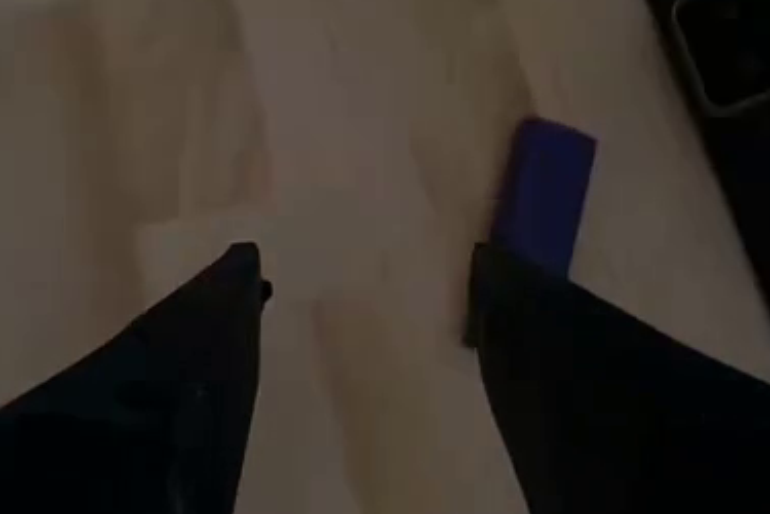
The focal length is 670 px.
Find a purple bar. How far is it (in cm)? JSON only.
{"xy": [553, 196], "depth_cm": 21.1}
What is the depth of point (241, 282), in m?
0.09
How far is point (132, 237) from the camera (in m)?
0.21
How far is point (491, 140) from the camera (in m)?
0.23
